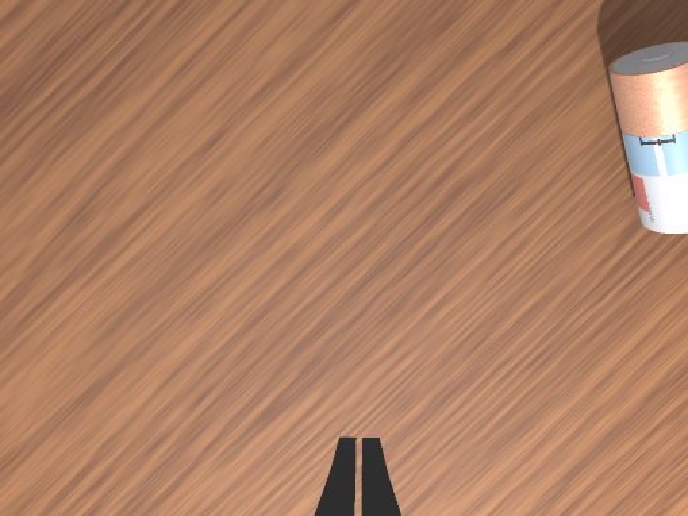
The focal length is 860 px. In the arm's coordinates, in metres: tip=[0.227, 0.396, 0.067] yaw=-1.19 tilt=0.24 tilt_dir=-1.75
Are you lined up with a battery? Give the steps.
Battery: at (672, 137)
Spot straight below the gripper: (275, 203)
Gap right in the image ≈ 0.132 m
Gap up in the image ≈ 0.028 m
Image right, in the arm's axes = (cos(yaw), sin(yaw)) = (cos(-1.19), sin(-1.19)) = (0.372, -0.928)
Image up, in the arm's axes = (-sin(yaw), cos(yaw)) = (0.928, 0.372)
Move = gap right * image right + gap up * image up = 0.132 * (0.372, -0.928) + 0.028 * (0.928, 0.372) = (0.075, -0.112) m
New position = tip + move = (0.227, 0.396) + (0.075, -0.112) = (0.302, 0.284) m
Distance to move = sqrt(0.075^2 + (-0.112)^2) = 0.135 m
Lined up (within 0.02 m)? 0.135 >= 0.02, so no
